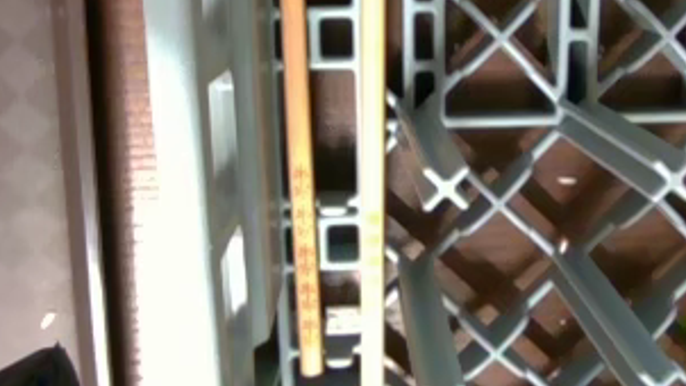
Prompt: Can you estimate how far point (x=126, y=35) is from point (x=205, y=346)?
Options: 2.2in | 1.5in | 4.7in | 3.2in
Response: 4.7in

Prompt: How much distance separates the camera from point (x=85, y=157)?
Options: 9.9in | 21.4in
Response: 9.9in

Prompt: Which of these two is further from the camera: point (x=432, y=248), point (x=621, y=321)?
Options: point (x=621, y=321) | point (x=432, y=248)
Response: point (x=432, y=248)

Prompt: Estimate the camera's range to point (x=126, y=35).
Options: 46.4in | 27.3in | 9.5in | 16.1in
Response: 9.5in

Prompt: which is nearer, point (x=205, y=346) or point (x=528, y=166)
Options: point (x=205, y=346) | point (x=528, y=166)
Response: point (x=205, y=346)

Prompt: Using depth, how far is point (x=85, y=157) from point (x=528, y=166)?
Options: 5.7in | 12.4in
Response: 5.7in

